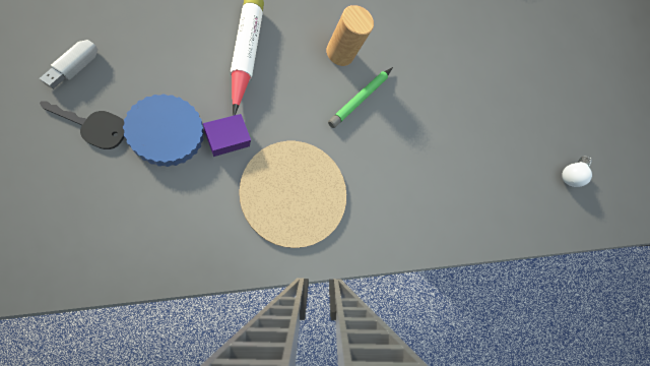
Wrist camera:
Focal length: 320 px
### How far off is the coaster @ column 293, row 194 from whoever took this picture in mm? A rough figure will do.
269

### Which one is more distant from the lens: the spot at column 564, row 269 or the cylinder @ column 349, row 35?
spot at column 564, row 269

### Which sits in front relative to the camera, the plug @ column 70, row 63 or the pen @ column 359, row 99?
plug

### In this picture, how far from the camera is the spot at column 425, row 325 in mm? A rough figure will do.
1247

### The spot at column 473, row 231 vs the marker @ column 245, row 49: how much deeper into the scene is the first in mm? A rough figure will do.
46

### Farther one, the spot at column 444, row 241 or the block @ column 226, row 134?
spot at column 444, row 241

